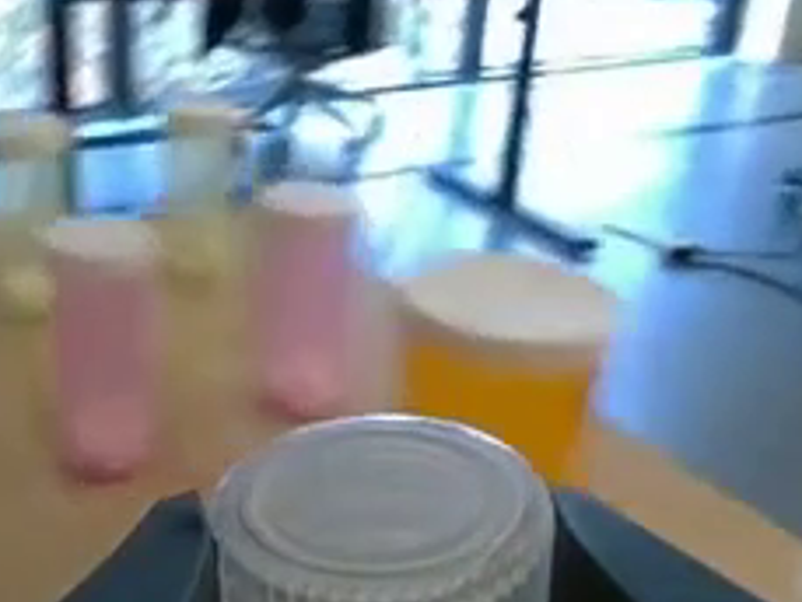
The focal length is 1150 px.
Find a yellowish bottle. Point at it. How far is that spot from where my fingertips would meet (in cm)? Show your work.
Where the fingertips would meet: at (388, 544), depth ~ 10.9 cm
Yellowish bottle: at (29, 141), depth ~ 34.2 cm
Ahead = object depth - fingertip depth = 34.2 - 10.9 = 23.3 cm
Right of the fingertips ~ -8.5 cm
Down from the fingertips ~ -8.1 cm
Straight-line distance = sqrt(ahead**2 + right**2 + down**2) = sqrt(23.3**2 + (-8.5)**2 + (-8.1)**2) = 26.1 cm
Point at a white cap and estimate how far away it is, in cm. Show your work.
Location: (513, 306)
Opposite edges: (401, 287), (615, 323)
Apparent span = sqrt((615 - 401)**2 + (323 - 287)**2) = 217 px
Real span ~ 4.3 cm
Depth = focal length * real span / apparent span = 1150 * 4.3 / 217 = 22.8 cm
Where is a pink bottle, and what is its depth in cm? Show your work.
Location: (99, 246)
Opposite edges: (100, 223), (115, 478)
Apparent span = sqrt((115 - 100)**2 + (478 - 223)**2) = 255 px
Real span ~ 6.4 cm
Depth = focal length * real span / apparent span = 1150 * 6.4 / 255 = 28.9 cm
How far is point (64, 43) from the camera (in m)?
2.673
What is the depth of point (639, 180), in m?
3.653
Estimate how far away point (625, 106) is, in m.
4.396
